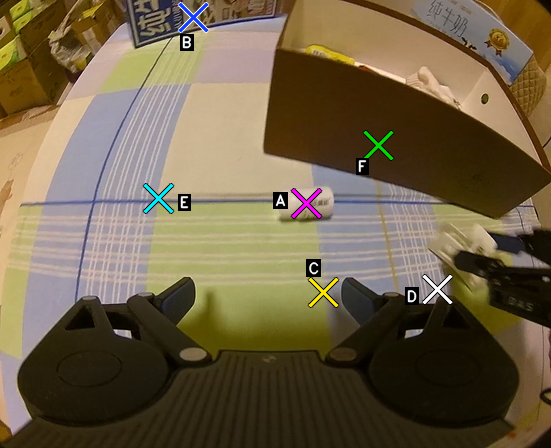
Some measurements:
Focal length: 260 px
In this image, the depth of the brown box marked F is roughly 20.7 cm.
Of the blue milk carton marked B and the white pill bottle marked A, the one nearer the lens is the white pill bottle.
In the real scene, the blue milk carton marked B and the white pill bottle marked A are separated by 38.9 cm, point to point.
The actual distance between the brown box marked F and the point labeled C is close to 13.6 cm.
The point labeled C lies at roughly 20.3 cm from the camera.
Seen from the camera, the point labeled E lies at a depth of 22.2 cm.
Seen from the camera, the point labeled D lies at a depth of 21.1 cm.
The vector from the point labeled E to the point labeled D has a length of 28.6 cm.
